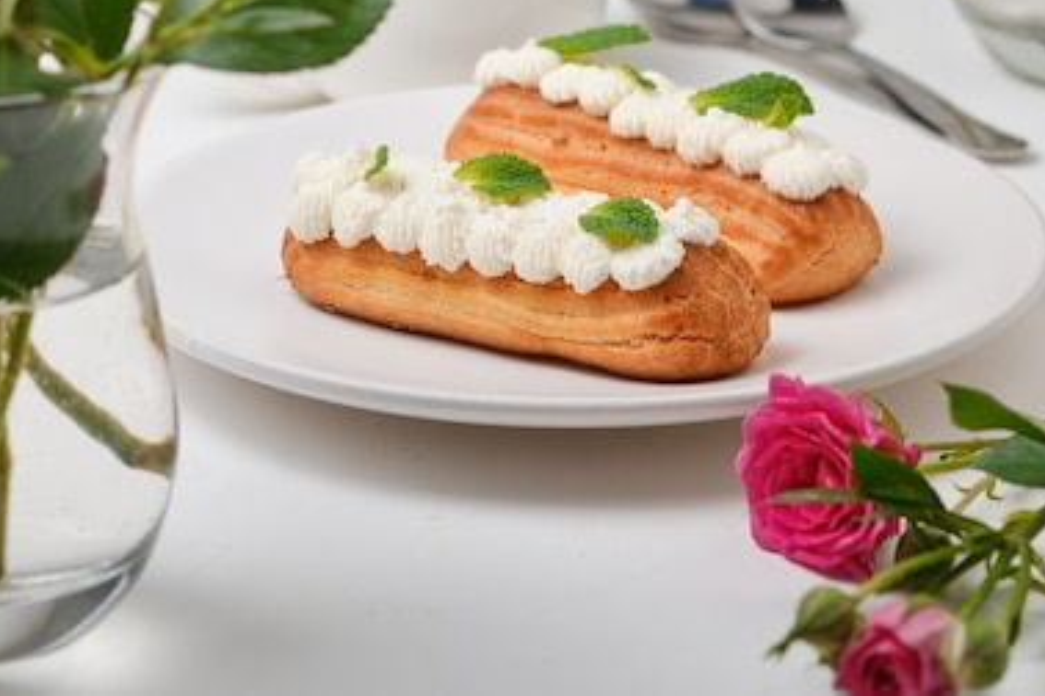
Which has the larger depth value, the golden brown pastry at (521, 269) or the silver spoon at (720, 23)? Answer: silver spoon
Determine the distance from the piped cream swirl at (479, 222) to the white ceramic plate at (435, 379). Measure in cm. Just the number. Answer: 3.8
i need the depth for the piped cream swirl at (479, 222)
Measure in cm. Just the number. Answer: 98.5
